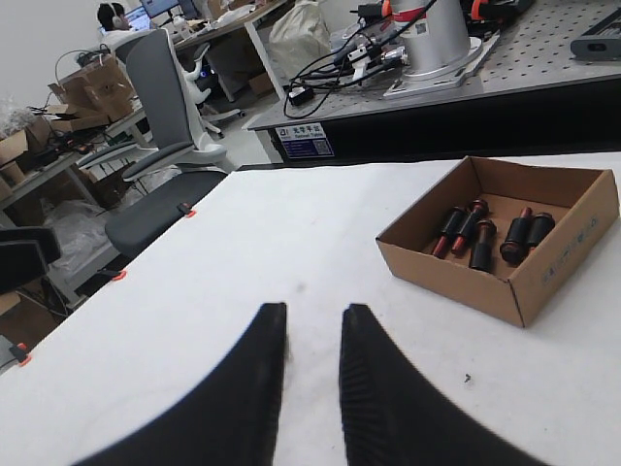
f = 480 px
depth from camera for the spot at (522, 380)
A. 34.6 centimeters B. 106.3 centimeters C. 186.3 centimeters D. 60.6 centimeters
A. 34.6 centimeters
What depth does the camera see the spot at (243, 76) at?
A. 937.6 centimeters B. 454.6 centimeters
B. 454.6 centimeters
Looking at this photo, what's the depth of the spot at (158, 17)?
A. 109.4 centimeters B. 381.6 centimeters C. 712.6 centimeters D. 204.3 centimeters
B. 381.6 centimeters
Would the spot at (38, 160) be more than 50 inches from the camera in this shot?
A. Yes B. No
A. Yes
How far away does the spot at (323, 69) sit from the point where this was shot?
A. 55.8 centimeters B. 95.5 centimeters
B. 95.5 centimeters
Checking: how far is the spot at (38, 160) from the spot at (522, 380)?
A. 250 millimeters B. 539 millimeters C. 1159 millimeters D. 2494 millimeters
D. 2494 millimeters
